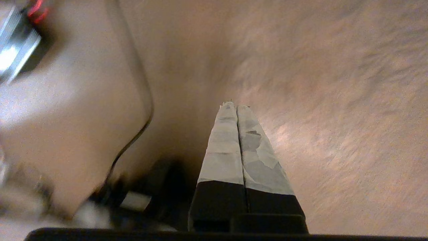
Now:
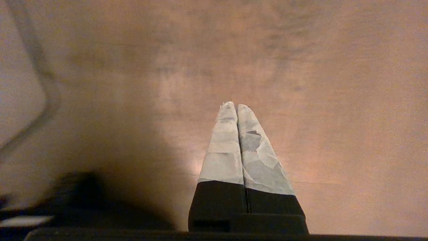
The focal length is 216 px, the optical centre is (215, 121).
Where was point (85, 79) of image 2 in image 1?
[174, 87]
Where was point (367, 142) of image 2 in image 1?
out of view
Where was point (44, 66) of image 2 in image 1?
[144, 74]
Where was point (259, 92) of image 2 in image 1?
[341, 112]
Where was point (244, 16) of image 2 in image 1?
[337, 31]
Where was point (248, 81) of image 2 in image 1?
[331, 100]
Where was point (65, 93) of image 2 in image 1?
[158, 96]
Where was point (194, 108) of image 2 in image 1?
[269, 120]
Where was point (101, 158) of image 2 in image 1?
[184, 149]
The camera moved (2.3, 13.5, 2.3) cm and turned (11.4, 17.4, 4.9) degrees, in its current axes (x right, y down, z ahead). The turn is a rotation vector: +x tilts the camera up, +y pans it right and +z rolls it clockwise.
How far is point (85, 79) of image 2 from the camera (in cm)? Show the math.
In image 1: (174, 87)
Lens distortion: small
Corrected for the turn = (174, 87) rotated by (-11.4, -17.4, -4.9) degrees = (99, 136)
Shift in y = 136 - 79 = 57 px
Pixels from centre = 136 - 121 = 15 px
Depth = (focal length * move down - pixels from centre * move ahead) / shift = (216 * 13.5 - 15 * 2.3) / 57 = (2916 - 34.5) / 57 = 2881.5 / 57 = 50.6 cm
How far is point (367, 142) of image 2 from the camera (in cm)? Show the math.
In image 1: out of view, so can't triangulate
Estimated depth ~ 57.8 cm
